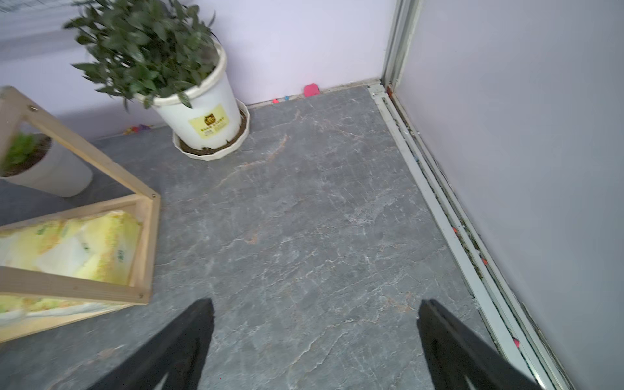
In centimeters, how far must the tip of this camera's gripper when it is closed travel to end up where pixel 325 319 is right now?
25.6

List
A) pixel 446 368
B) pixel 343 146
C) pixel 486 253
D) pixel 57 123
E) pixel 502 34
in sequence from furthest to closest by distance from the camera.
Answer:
pixel 343 146 > pixel 486 253 > pixel 502 34 > pixel 57 123 > pixel 446 368

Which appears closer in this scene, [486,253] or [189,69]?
[189,69]

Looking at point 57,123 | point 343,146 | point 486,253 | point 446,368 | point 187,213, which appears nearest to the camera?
point 446,368

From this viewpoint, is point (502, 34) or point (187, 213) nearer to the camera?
point (502, 34)

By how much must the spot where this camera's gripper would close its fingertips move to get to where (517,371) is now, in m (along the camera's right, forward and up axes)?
(0.049, -0.042, 0.009)

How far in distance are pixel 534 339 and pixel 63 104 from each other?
0.899 metres

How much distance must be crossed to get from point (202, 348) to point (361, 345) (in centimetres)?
27.6

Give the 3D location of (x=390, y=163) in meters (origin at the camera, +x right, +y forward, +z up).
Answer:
(0.157, 0.443, 0.049)

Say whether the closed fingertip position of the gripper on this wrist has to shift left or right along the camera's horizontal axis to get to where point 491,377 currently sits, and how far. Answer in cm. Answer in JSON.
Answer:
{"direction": "right", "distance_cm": 4.4}

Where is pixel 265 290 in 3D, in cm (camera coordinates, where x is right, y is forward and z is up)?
(-7.5, 33.9, -14.5)

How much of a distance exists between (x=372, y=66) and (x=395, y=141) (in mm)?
200

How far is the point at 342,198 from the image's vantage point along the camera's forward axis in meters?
0.409

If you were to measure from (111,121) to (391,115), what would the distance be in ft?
2.087

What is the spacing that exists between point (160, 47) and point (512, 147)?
526 mm

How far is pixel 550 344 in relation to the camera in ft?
1.009

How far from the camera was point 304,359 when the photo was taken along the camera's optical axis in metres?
0.297

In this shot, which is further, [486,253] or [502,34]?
[486,253]

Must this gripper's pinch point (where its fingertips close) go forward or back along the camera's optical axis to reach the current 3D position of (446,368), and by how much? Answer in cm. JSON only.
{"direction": "back", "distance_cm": 2.2}

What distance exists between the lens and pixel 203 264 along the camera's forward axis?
360mm

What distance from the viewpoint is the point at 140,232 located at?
35.8 cm

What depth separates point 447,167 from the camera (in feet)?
1.435

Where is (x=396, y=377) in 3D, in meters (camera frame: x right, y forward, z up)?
(0.109, 0.285, -0.229)

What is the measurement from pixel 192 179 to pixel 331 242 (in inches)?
11.86

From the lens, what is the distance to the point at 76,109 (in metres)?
0.453

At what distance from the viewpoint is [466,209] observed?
0.396 metres

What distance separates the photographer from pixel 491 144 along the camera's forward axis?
0.349 metres
